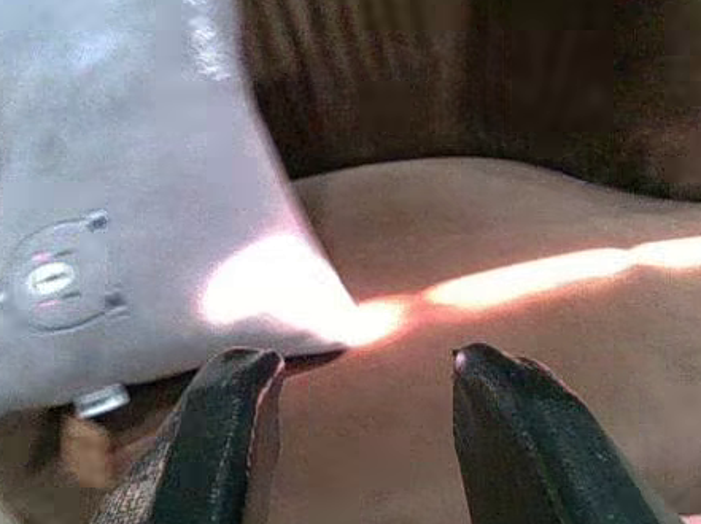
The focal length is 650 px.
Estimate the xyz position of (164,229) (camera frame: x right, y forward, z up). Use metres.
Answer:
(-0.123, 0.426, 0.021)

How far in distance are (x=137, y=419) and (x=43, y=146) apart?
0.661ft

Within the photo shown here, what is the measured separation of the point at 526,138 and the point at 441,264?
0.929 feet

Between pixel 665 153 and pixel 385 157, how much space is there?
12.23 inches

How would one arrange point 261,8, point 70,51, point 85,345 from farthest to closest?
1. point 261,8
2. point 70,51
3. point 85,345

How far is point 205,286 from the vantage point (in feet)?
1.388

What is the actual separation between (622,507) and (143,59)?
492 millimetres

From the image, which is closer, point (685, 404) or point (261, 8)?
point (685, 404)

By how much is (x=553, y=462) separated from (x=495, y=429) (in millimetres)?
14

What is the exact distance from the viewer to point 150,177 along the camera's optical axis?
439 mm

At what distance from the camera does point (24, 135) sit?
0.451 metres

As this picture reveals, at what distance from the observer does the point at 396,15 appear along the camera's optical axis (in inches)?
29.54

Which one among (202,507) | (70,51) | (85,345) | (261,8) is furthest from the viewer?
(261,8)

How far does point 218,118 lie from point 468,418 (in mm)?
432

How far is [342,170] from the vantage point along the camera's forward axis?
2.653 feet

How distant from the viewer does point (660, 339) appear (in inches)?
19.12

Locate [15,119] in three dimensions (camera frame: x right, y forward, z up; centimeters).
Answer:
(-24.0, 45.9, 10.2)

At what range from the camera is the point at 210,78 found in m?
0.511

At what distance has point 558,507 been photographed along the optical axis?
0.205 ft

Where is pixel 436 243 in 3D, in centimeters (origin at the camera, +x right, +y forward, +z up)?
(7.7, 59.4, 1.6)

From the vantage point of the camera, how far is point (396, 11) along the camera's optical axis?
0.750 m

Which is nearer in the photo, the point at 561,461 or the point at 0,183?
the point at 561,461

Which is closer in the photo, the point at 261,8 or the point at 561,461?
the point at 561,461
